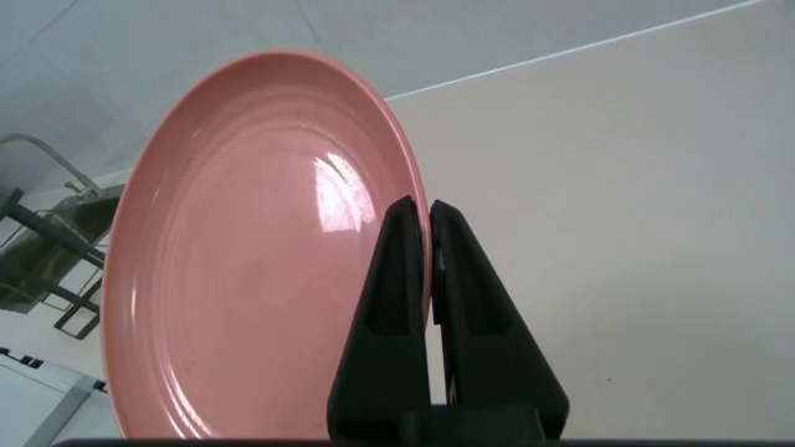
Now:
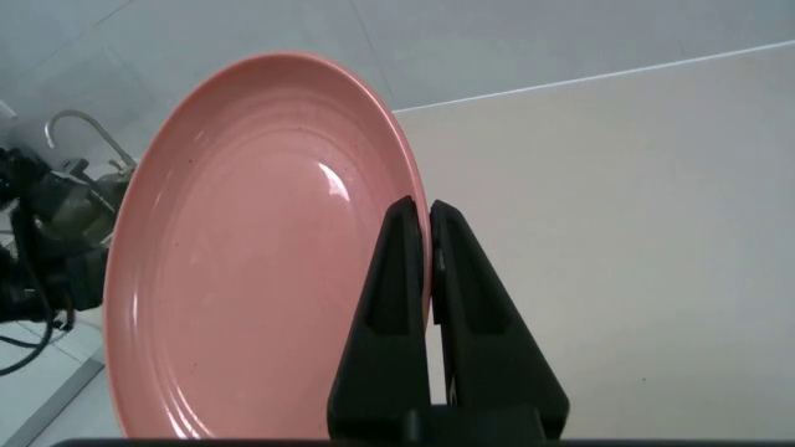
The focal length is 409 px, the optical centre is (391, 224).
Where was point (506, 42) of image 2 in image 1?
[458, 28]
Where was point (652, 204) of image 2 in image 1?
[613, 188]
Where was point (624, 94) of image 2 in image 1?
[581, 73]
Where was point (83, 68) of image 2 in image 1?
[29, 89]
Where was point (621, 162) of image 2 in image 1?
[580, 145]
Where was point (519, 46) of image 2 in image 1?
[473, 31]
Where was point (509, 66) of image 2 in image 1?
[465, 52]
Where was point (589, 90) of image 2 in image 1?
[546, 71]
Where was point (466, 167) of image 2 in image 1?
[425, 162]
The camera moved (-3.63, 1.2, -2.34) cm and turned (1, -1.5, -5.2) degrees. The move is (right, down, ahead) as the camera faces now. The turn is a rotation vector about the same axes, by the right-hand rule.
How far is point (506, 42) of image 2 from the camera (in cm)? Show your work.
Match in image 1: (458, 28)
Lens distortion: small
Without the rotation = (458, 28) rotated by (-1, 1.5, 5.2) degrees = (486, 43)
Disparity in x = 486 - 506 = -20 px
Pixels from centre = 486 - 391 = 95 px
Depth = (focal length × move right - pixels from centre × move ahead) / disparity = (409 × (-3.63) - 95 × (-2.34)) / (-20) = (-1484.67 - (-222.3)) / (-20) = -1262.37 / (-20) = 63.1 cm
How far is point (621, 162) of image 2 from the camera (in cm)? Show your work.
Match in image 1: (580, 145)
Lens distortion: small
Without the rotation = (580, 145) rotated by (-1, 1.5, 5.2) degrees = (599, 169)
Disparity in x = 599 - 621 = -22 px
Pixels from centre = 599 - 391 = 208 px
Depth = (focal length × move right - pixels from centre × move ahead) / disparity = (409 × (-3.63) - 208 × (-2.34)) / (-22) = (-1484.67 - (-486.72)) / (-22) = -997.95 / (-22) = 45.4 cm
